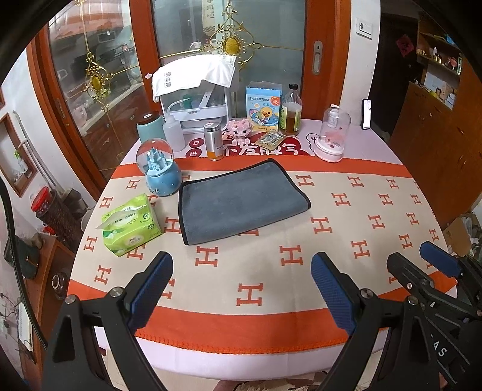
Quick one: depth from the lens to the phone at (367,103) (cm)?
62.6
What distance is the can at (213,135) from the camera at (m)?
0.494
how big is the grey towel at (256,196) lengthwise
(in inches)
11.4
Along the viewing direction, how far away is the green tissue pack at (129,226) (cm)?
34.3
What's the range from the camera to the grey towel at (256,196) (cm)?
44.1
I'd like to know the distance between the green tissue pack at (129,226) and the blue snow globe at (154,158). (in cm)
17.5
